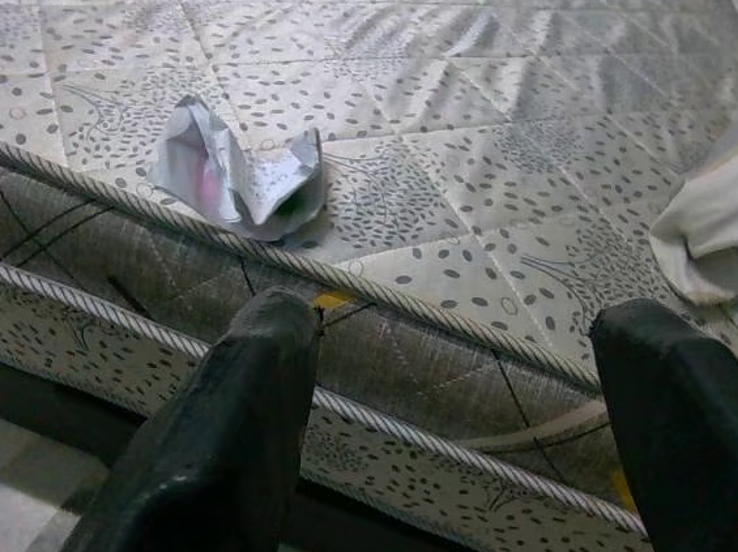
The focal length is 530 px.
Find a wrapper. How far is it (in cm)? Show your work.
Location: (235, 180)
Edge pixels: (157, 149), (326, 195)
Apparent size = √((326 - 157)² + (195 - 149)²) = 175 px
Actual size ≈ 8.3 cm
Distance from the camera = focal length × actual size / apparent size = 530 × 8.3 / 175 = 25.1 cm
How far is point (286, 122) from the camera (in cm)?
34.6
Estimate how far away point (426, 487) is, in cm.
32.7
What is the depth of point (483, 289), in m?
0.285
